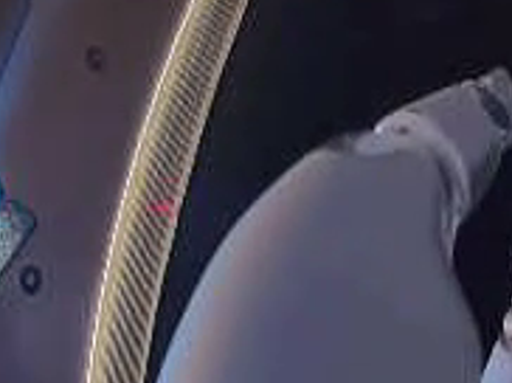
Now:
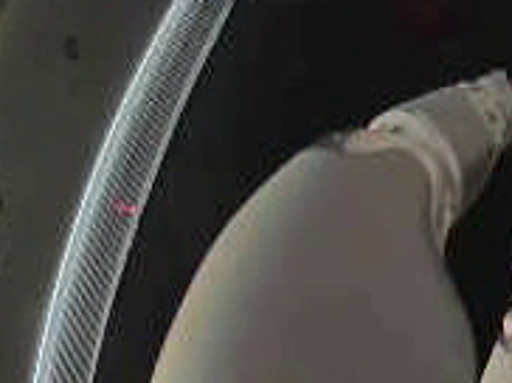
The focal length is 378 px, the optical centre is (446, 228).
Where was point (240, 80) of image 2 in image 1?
[266, 65]
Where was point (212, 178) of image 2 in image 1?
[247, 167]
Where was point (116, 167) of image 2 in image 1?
[149, 170]
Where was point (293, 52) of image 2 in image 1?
[318, 29]
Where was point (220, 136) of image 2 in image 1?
[251, 124]
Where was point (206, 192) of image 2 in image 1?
[242, 182]
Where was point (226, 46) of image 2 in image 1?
[248, 34]
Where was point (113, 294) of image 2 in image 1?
[158, 295]
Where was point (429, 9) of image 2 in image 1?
out of view
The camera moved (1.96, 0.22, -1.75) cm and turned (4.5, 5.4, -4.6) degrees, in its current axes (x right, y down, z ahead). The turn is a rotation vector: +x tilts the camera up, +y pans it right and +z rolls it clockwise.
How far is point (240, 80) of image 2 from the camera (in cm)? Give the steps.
Match in image 1: (266, 65)
Lens distortion: too large to triangulate
Depth by eye: about 109.3 cm
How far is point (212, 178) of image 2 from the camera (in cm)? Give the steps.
Match in image 1: (247, 167)
Lens distortion: too large to triangulate
Depth by eye: about 95.7 cm
